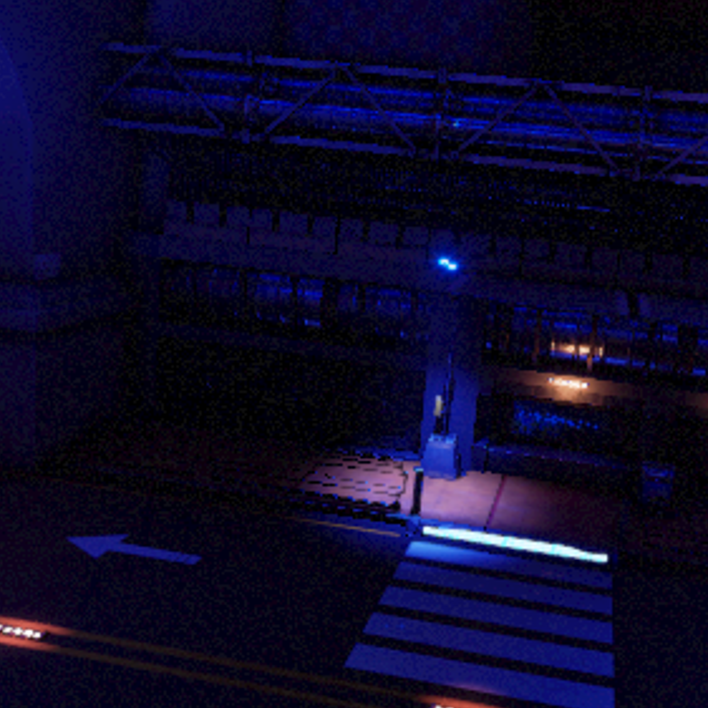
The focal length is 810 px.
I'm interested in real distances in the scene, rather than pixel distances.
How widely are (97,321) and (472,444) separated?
1074 cm

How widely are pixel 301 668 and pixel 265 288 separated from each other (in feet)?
40.1

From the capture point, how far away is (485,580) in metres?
17.0

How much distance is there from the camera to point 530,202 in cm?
2204

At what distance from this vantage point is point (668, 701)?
43.2 ft

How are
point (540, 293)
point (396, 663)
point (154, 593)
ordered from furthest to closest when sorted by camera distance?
point (540, 293)
point (154, 593)
point (396, 663)

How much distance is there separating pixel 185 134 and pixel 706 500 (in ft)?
59.4

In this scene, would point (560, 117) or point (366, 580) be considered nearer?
point (366, 580)

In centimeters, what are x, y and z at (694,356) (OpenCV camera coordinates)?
(917, 6, 2039)

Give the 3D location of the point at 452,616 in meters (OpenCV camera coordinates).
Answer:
(2.01, 5.01, 15.69)

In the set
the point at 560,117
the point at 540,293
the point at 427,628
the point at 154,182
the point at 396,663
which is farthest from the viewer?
the point at 154,182

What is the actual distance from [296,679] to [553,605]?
543cm

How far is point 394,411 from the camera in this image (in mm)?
23726

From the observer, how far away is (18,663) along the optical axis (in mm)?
14182

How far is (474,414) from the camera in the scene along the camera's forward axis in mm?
22276

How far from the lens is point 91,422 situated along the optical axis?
23.8 metres

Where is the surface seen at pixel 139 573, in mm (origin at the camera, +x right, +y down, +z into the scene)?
(-4020, 4268, 17086)

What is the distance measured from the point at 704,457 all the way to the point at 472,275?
8398mm

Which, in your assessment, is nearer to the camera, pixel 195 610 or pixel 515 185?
pixel 195 610

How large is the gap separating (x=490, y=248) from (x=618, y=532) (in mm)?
8102

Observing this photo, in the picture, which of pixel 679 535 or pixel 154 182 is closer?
pixel 679 535

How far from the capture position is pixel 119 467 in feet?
72.0

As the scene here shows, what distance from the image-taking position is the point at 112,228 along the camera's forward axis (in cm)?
2399
